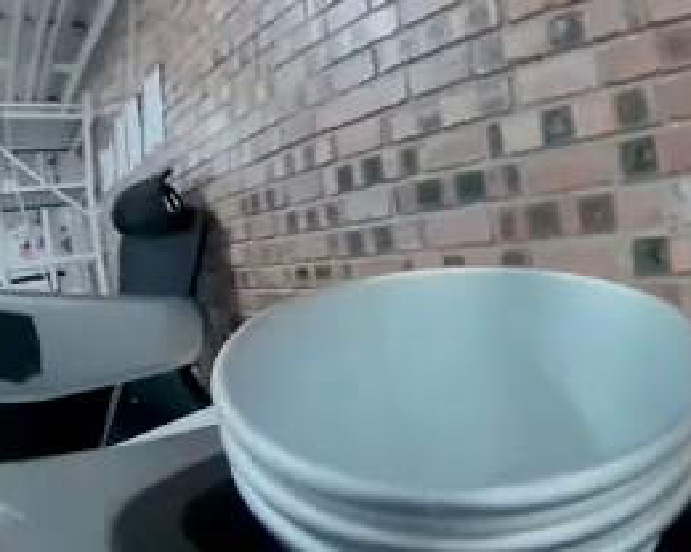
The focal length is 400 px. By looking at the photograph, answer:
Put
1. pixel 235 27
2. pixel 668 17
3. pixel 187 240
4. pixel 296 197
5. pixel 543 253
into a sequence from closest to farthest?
pixel 668 17, pixel 543 253, pixel 296 197, pixel 235 27, pixel 187 240

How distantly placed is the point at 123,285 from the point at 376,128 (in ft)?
3.459

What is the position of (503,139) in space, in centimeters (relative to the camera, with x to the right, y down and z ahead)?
(19.9, -17.9, 47.3)

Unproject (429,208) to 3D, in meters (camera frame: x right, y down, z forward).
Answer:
(0.122, -0.101, 0.590)

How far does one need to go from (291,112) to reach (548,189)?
1.838 ft

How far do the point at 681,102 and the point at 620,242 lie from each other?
178 millimetres

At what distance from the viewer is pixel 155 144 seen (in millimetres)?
1437

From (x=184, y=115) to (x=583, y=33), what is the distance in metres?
1.163

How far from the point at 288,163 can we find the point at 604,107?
626mm

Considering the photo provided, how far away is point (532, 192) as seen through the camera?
1.500 ft

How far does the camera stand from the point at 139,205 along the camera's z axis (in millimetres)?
1175

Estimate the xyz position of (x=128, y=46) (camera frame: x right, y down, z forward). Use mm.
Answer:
(-1038, -970, 1653)

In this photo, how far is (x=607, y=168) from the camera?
1.242 feet

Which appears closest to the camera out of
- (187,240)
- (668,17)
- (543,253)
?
(668,17)

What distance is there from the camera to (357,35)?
629 mm

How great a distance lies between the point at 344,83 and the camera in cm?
67.3

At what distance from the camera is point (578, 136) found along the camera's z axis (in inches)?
15.61

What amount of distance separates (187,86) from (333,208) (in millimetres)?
771

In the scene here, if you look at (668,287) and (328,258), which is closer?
(668,287)

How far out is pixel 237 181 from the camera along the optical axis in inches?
39.57

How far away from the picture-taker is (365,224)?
69.8 centimetres

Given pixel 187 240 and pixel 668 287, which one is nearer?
pixel 668 287

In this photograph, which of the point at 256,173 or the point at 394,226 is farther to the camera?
the point at 256,173
